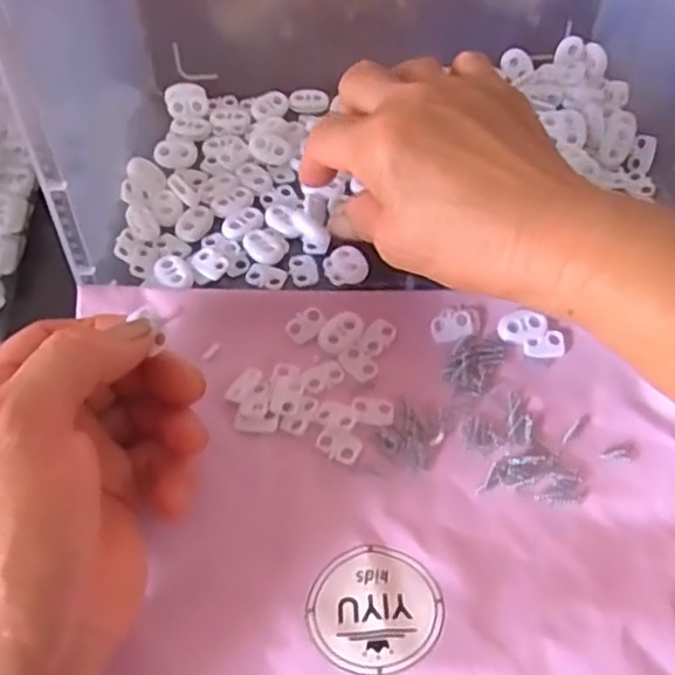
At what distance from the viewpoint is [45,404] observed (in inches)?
8.83

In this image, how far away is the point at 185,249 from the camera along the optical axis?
13.90 inches

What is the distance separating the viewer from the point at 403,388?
0.320m

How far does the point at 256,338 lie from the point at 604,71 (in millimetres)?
245

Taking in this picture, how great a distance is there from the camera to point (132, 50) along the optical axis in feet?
1.280

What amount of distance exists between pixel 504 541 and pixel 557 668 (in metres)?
0.048

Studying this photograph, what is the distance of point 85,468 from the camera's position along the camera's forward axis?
0.228 metres

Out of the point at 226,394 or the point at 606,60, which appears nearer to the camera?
the point at 226,394

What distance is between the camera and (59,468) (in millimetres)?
219

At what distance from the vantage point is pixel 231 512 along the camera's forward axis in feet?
0.965

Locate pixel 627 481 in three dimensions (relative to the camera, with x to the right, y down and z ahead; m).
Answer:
(0.116, 0.058, 0.296)

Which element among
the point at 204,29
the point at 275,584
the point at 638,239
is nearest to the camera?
the point at 638,239

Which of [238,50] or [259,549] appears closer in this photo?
[259,549]

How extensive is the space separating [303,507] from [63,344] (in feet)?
0.369

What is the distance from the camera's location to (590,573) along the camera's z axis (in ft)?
0.882

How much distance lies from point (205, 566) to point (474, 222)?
0.162 metres

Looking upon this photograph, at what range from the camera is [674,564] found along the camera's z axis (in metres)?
0.270

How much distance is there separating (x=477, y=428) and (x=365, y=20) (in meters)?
0.226

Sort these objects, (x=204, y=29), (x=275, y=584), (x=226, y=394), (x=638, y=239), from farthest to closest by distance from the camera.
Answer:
(x=204, y=29)
(x=226, y=394)
(x=275, y=584)
(x=638, y=239)

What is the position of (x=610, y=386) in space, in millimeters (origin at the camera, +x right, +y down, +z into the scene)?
(118, 21, 319)

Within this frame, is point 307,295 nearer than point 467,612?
No

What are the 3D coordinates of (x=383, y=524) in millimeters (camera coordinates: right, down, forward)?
(18, 72, 286)

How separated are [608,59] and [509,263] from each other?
0.669 feet
